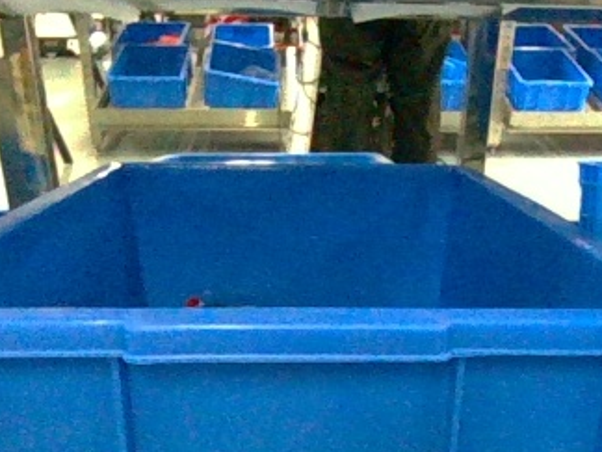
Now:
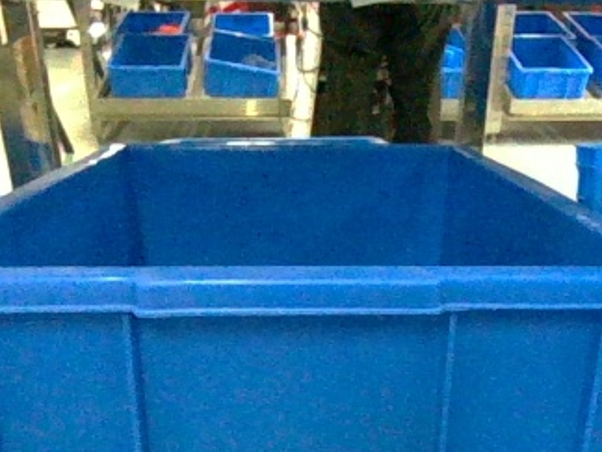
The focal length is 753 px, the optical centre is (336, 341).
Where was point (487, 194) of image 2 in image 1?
[492, 218]
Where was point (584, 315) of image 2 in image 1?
[599, 360]
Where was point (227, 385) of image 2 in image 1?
[222, 433]
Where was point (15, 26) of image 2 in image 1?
[12, 40]
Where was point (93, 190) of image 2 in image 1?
[87, 213]
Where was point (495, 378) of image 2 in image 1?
[505, 426]
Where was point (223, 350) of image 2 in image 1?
[219, 397]
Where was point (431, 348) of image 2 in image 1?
[438, 395]
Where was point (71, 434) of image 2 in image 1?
out of view
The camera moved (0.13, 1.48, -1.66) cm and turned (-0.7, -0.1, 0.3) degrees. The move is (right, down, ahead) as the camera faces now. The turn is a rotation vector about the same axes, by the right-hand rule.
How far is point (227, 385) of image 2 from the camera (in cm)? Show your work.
Match in image 1: (222, 433)
Lens distortion: small
Without the rotation = (222, 433) rotated by (0.7, 0.1, -0.3) degrees = (224, 424)
Parallax in y = 424 - 385 = 39 px
Pixels from centre = 424 - 341 = 83 px
Depth = (focal length · move down - pixels from centre · move ahead) / parallax = (753 · 1.48 - 83 · (-1.66)) / 39 = (1114.44 - (-137.78)) / 39 = 1252.22 / 39 = 32.1 cm
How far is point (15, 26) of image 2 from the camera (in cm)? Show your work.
Match in image 1: (12, 40)
Lens distortion: small
Without the rotation = (12, 40) rotated by (0.7, 0.1, -0.3) degrees = (10, 31)
Parallax in x = 10 - 15 = -5 px, too small to triangulate
Depth ≈ 99.7 cm
